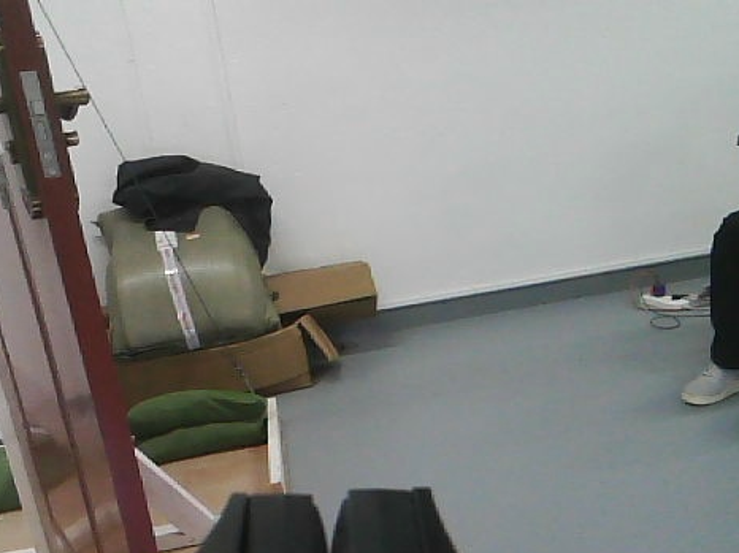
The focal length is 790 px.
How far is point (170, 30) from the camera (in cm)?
316.6
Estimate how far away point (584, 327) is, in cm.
324.9
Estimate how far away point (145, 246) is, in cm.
299.6
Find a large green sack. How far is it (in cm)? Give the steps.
Position in the image: (230, 308)
Edge pixels: (106, 285), (259, 270)
Apparent size = sqrt((259 - 106)^2 + (285 - 270)^2) = 154 px
Real size ≈ 56.9 cm
Distance from the camera = focal length * real size / apparent size = 790 * 56.9 / 154 = 291.9 cm
